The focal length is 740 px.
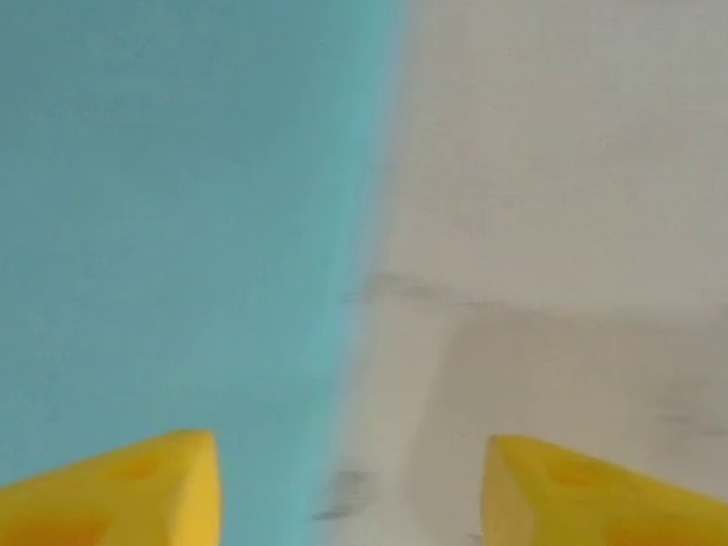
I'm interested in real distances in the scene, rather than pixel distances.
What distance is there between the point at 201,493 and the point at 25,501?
19mm

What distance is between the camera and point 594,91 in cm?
11.4

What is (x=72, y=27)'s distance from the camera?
137mm

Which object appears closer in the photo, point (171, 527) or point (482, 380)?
point (171, 527)

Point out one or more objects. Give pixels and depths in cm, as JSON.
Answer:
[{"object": "teal-cyan paper", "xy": [120, 171], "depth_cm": 13.8}]

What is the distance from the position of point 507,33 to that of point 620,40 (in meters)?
0.017

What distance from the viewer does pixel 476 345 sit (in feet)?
0.406

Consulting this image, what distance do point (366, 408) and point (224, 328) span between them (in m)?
0.030

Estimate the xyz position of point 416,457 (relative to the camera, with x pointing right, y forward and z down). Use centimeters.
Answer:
(0.9, 12.9, 3.2)

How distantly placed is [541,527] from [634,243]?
59mm

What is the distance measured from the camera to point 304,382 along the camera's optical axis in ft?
0.437

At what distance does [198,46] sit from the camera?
13.1cm

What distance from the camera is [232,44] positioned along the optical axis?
12.9cm

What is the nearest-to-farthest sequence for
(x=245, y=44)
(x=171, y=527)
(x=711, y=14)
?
(x=171, y=527), (x=711, y=14), (x=245, y=44)

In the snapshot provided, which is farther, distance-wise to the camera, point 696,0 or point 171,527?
point 696,0

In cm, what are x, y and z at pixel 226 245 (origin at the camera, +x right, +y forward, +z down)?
(-2.5, 13.4, -0.5)

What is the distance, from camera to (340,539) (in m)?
0.135

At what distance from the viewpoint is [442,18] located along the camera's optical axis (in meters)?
0.119
